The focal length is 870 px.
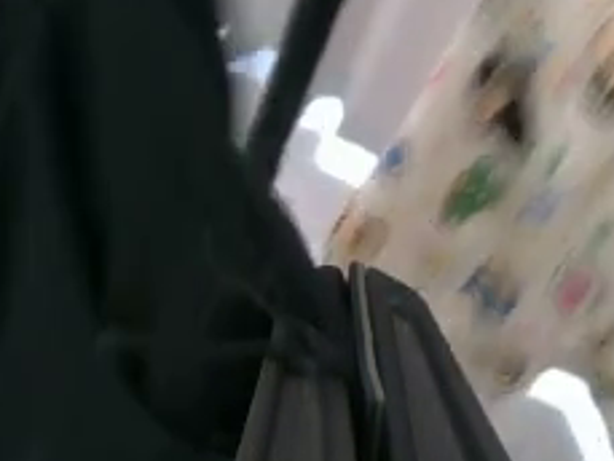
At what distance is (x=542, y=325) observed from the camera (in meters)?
0.66

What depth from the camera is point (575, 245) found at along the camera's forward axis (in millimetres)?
616

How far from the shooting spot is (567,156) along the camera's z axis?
1.855 feet

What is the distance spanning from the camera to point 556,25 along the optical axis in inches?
19.85

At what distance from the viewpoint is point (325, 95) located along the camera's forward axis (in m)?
1.58

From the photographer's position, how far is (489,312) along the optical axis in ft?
2.14

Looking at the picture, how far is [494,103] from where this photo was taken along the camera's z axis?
0.53 metres

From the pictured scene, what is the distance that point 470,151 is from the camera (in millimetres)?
552

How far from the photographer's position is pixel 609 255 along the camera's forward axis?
0.63m
